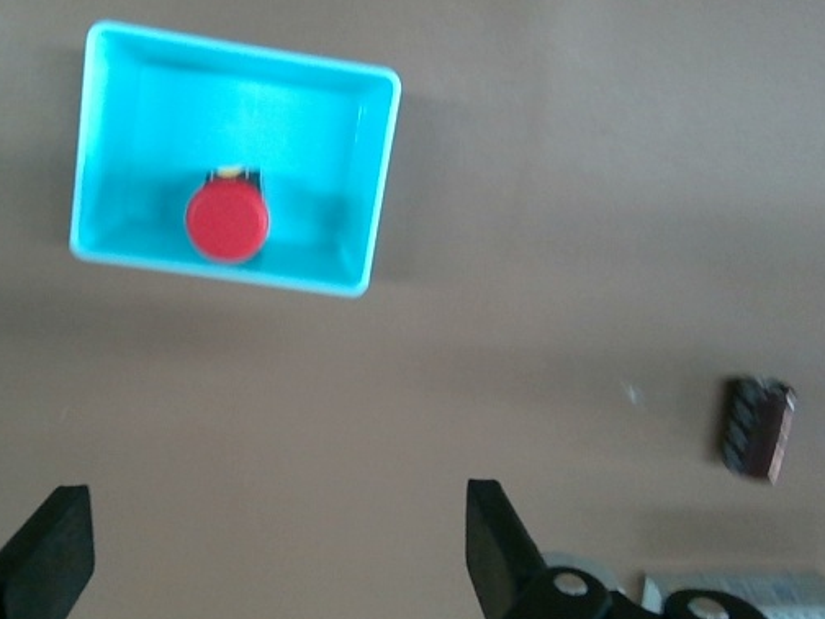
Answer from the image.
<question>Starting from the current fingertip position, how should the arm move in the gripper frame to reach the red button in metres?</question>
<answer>Should be 0.033 m left, 0.069 m up and 0.134 m forward.</answer>
